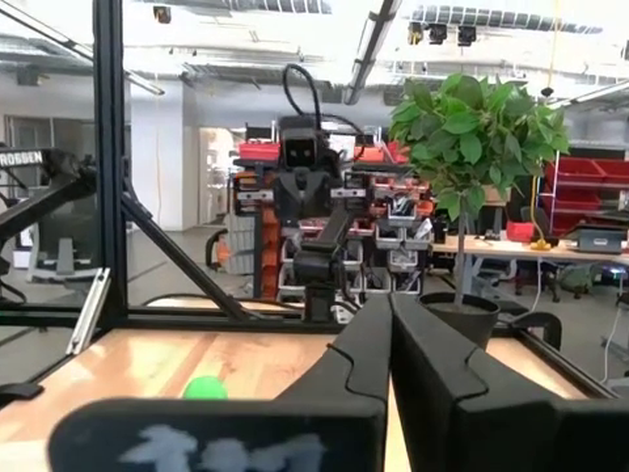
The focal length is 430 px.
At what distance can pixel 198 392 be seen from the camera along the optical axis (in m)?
0.45

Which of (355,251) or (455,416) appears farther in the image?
(355,251)

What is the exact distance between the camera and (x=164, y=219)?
5062mm

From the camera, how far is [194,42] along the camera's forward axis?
4485 millimetres

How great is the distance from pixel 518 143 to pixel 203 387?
1.505 feet

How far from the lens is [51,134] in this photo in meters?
4.71

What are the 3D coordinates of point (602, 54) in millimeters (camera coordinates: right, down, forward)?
(2990, -1889, 4169)

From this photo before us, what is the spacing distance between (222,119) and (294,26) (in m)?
1.42

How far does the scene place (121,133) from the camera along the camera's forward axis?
70.8 cm

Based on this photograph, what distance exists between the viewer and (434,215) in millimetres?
2282

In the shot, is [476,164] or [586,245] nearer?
[476,164]

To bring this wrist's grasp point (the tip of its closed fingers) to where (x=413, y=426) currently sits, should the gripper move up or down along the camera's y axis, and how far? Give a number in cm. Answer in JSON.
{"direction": "down", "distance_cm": 1.7}

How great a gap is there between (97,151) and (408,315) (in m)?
0.73

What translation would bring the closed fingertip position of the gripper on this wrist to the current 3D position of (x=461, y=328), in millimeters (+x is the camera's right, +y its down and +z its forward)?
(186, 109, 466)

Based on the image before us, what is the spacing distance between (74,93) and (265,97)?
6.654 ft

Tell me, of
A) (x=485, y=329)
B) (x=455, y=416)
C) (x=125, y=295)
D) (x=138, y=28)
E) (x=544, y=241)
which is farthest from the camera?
(x=138, y=28)

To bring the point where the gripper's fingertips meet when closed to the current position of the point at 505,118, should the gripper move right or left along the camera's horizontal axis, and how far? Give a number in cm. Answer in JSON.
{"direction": "right", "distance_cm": 21.1}

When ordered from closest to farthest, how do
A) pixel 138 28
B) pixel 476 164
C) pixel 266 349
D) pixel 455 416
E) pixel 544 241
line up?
pixel 455 416, pixel 476 164, pixel 266 349, pixel 544 241, pixel 138 28

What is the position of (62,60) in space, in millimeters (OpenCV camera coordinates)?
(-2671, -1859, 4674)

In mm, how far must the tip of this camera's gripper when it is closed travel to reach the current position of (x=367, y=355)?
40

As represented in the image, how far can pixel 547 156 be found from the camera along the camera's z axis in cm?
52.2

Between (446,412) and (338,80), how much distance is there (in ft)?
16.40

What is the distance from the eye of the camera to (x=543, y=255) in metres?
2.21

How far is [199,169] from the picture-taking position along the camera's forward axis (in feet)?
16.96

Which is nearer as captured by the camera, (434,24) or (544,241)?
(544,241)

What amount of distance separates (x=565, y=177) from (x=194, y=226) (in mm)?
3995

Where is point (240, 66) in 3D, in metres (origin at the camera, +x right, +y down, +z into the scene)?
(-0.820, -1.898, 4.805)
